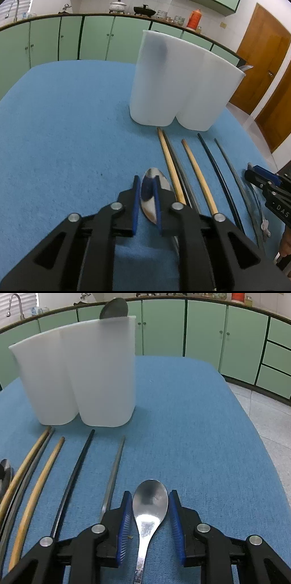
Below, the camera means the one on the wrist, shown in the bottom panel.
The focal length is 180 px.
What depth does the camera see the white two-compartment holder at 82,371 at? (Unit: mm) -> 159
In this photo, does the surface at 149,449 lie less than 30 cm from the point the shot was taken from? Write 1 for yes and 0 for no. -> 1
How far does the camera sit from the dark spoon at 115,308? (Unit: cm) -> 11.7
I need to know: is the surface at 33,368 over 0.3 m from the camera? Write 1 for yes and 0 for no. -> 0
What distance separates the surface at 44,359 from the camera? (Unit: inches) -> 5.9
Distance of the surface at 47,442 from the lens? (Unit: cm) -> 19.3
